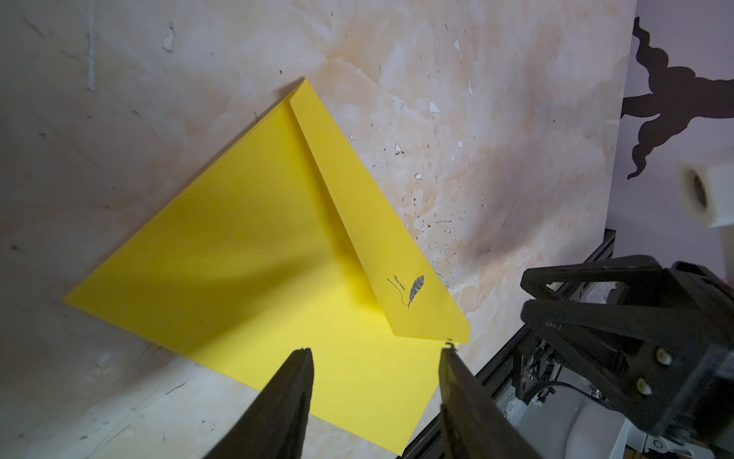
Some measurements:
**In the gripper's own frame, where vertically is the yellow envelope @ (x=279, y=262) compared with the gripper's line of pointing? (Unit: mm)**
Up 18 mm.

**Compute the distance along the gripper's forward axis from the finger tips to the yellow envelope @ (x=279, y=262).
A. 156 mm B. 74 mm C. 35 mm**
C.

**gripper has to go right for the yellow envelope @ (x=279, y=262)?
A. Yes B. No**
B.

